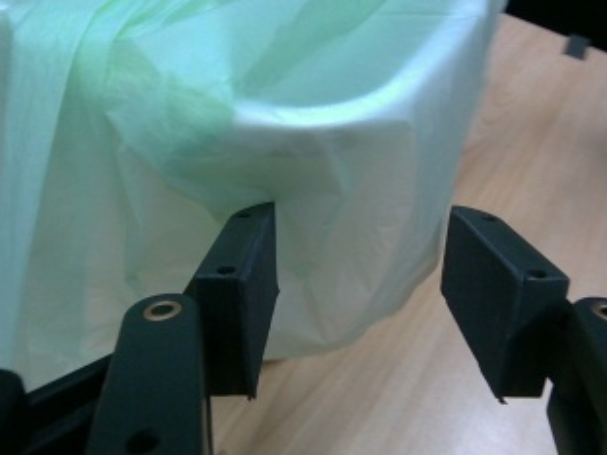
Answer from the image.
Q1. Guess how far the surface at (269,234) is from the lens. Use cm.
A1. ~9.5 cm

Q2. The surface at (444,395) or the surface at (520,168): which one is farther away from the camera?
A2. the surface at (520,168)

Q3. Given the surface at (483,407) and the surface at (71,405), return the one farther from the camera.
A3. the surface at (483,407)

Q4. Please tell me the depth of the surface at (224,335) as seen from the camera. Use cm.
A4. ~7.5 cm

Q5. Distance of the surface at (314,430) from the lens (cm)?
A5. ~19.1 cm

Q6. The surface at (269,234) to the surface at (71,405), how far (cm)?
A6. ~4.8 cm

